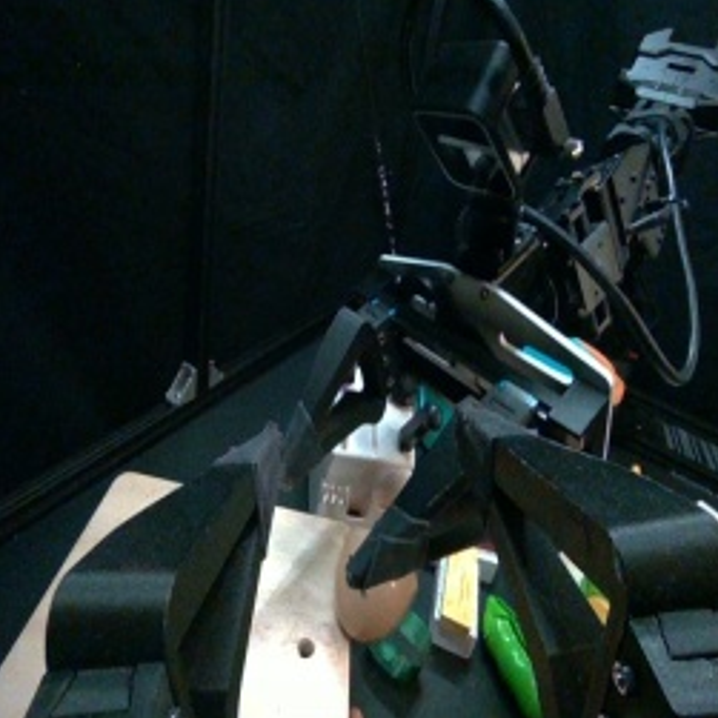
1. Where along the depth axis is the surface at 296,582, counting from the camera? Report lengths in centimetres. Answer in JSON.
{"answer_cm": 23.9}
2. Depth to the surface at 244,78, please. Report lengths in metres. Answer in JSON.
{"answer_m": 0.490}
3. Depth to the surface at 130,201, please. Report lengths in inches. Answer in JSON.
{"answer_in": 15.9}
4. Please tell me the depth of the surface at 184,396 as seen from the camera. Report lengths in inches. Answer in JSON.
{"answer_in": 19.2}
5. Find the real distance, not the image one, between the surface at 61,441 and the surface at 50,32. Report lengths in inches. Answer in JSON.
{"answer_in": 9.6}
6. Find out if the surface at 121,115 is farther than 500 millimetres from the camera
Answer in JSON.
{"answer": false}
